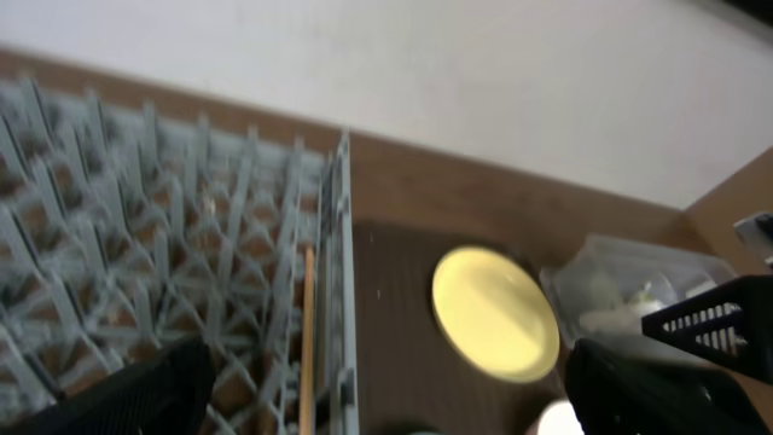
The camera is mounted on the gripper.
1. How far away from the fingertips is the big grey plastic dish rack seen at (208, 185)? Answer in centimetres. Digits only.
43.9
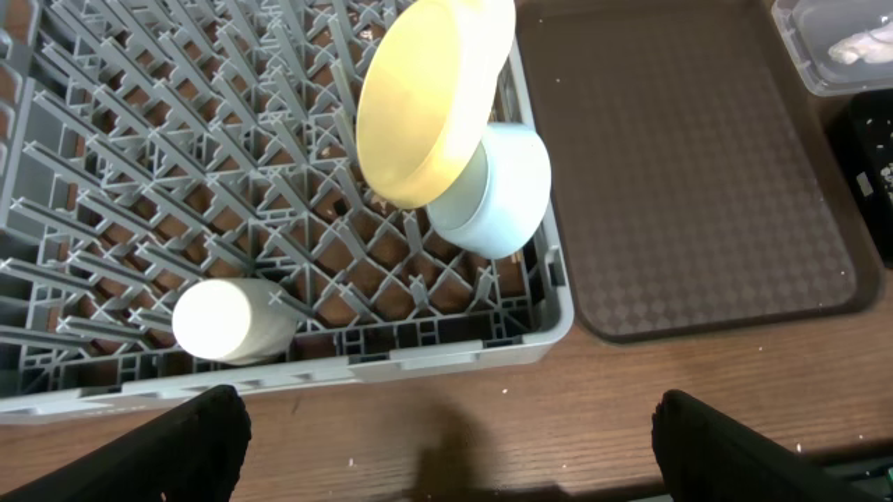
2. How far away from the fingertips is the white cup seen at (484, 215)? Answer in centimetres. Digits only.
25.2
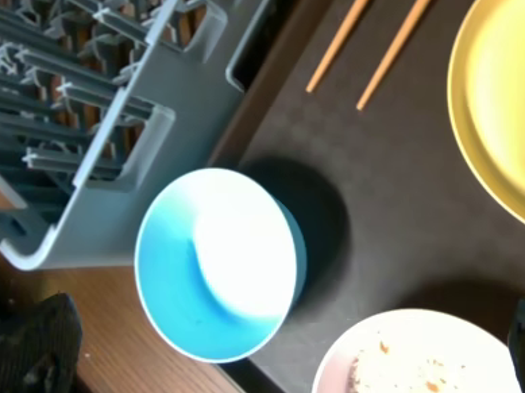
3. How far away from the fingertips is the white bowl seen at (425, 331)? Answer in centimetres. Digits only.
16.9
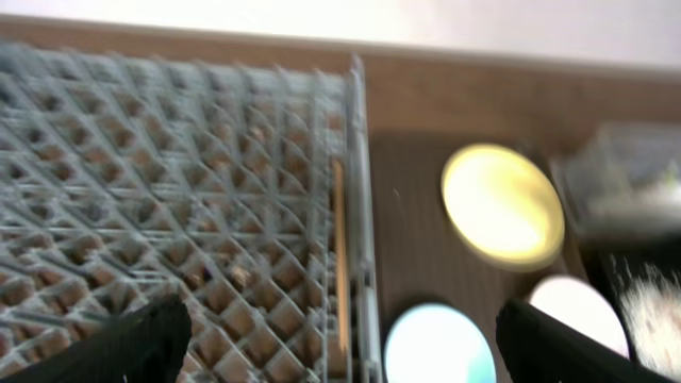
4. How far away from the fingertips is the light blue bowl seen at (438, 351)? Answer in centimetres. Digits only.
36.2
